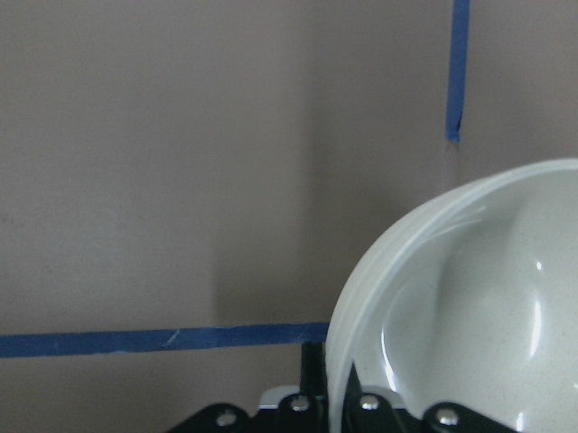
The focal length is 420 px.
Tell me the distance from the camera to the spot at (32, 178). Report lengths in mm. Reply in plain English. Depth: 177 mm.
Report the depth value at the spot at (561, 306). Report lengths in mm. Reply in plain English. Its depth is about 193 mm.
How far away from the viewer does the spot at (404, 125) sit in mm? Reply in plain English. Looks like 211 mm.
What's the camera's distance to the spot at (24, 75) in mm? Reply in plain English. Its depth is about 175 mm.
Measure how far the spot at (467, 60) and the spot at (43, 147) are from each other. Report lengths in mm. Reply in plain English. They're about 207 mm apart.
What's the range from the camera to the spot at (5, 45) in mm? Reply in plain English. It's about 173 mm away.
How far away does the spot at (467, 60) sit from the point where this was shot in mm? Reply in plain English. It's 217 mm away.
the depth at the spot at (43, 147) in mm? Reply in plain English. About 178 mm.
